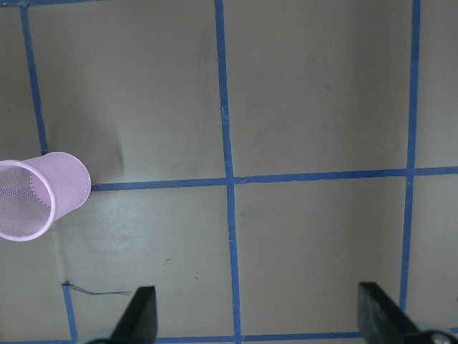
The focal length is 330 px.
To be in line with the cup at [39, 193], the fingertips should slide 27.3cm to the left.
The forward offset of the cup at [39, 193] from the gripper's fingertips along the approach axis is 29.3cm.
